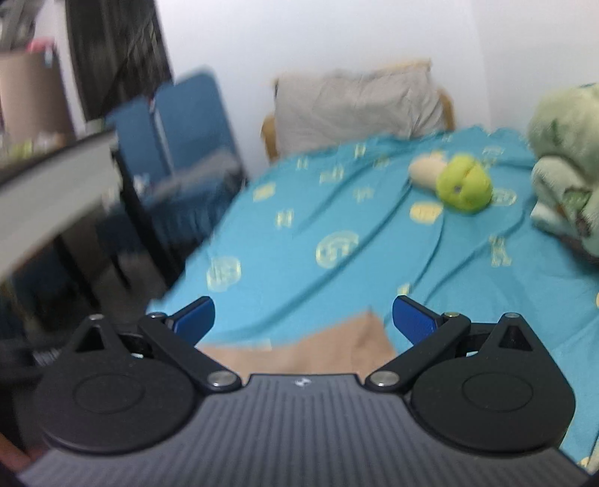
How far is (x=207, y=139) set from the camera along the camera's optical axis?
1.29 meters

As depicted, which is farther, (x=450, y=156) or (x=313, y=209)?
(x=450, y=156)

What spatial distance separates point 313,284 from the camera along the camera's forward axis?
0.40 meters

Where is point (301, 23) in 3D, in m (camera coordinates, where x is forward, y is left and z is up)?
(0.998, 0.014, 0.956)

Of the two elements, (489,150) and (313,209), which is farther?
(489,150)

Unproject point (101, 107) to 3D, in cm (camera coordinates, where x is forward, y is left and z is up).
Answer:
(145.9, 146.8, 91.7)

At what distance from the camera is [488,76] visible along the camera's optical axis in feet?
3.05

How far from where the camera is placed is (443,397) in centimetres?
4.6

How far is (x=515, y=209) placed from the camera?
1.384ft

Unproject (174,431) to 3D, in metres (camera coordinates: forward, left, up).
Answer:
(0.037, 0.024, -0.036)

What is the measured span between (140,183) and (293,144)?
2.779 feet

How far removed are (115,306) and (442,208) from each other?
1537mm

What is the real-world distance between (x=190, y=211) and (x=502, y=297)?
1.08m

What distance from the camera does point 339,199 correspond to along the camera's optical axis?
641 mm

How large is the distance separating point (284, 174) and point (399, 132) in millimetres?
470

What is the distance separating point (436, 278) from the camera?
332 mm

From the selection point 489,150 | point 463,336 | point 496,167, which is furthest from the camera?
point 489,150

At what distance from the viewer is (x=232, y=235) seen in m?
0.62

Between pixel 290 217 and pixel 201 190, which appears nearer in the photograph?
pixel 290 217

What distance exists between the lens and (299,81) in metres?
1.04

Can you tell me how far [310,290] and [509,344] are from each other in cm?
33.0

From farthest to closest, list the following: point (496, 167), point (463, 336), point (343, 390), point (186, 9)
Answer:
point (186, 9), point (496, 167), point (463, 336), point (343, 390)
